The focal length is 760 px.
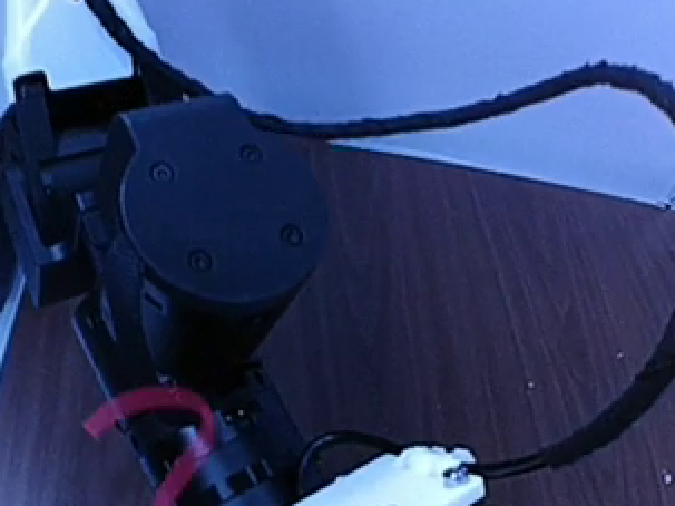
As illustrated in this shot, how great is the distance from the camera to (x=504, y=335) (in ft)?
2.086

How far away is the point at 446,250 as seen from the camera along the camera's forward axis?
27.21 inches

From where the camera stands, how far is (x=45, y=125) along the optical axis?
0.255 metres

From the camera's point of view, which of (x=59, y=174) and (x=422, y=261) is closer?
(x=59, y=174)

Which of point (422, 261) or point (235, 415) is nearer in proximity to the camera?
point (235, 415)

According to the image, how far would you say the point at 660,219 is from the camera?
32.43 inches

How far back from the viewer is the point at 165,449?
0.240 meters

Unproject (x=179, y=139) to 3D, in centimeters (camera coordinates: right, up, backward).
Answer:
(-4.2, 3.1, -19.9)

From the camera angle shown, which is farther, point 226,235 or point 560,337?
point 560,337

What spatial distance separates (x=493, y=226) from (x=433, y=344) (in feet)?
0.579

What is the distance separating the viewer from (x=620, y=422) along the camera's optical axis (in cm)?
15.5

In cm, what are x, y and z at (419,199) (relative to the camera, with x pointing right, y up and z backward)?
(8.0, 5.2, -73.7)

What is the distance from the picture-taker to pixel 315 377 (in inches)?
22.03

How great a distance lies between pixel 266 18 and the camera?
727mm

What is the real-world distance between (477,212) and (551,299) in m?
0.119

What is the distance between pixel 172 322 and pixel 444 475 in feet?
0.273

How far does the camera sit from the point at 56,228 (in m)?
0.257

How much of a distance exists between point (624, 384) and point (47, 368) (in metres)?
0.478

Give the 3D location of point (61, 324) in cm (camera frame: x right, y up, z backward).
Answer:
(-20.6, -5.1, -53.7)

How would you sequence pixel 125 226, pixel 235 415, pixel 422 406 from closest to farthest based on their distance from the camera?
1. pixel 125 226
2. pixel 235 415
3. pixel 422 406

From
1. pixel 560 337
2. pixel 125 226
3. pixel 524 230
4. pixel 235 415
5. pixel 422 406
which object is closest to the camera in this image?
pixel 125 226

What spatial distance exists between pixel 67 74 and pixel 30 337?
1.048 feet

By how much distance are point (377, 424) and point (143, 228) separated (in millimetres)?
390
